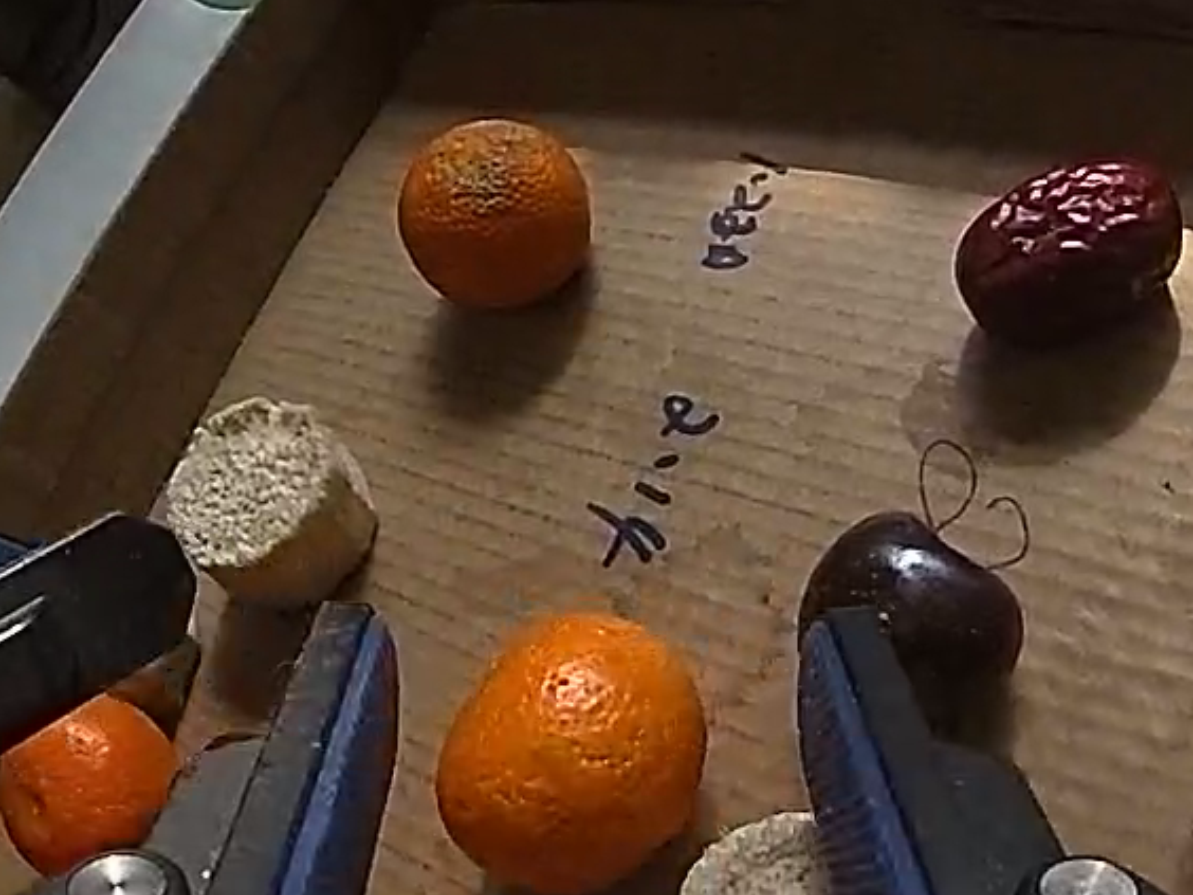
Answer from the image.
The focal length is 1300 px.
To move the dark date at x=1071, y=248 toward the frame edge it is already nearest, should the wrist yaw right or left?
Answer: Left
Would the dark date at x=1071, y=248 have a bigger row number than the orange at x=565, y=775 in an image array where row 0 is the top?
Answer: No
When shrinking the frame from the right edge only, which survives the crop longest, the orange at x=565, y=775 or the dark date at x=1071, y=248?
Answer: The orange
